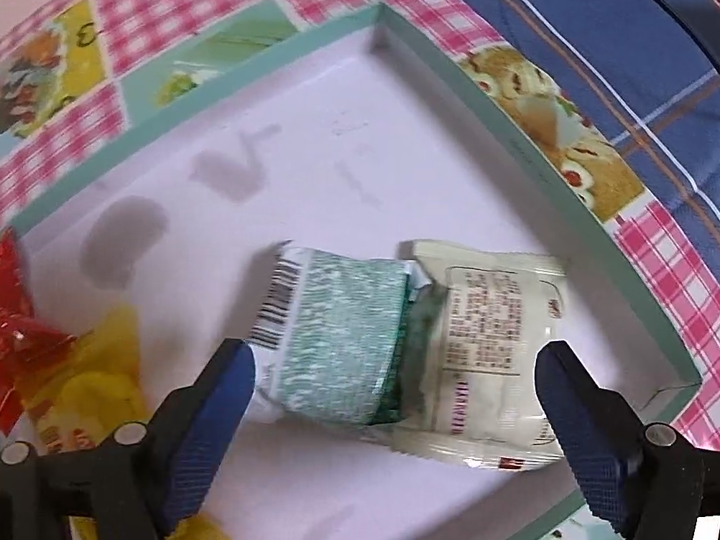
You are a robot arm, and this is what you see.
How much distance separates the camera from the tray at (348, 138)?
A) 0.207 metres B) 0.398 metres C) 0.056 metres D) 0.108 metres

A)

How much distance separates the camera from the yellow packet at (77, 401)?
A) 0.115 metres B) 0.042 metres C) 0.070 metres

A)

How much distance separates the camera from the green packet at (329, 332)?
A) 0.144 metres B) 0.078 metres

A)

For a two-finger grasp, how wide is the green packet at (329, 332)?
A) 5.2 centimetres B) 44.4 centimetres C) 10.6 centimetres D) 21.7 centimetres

A)

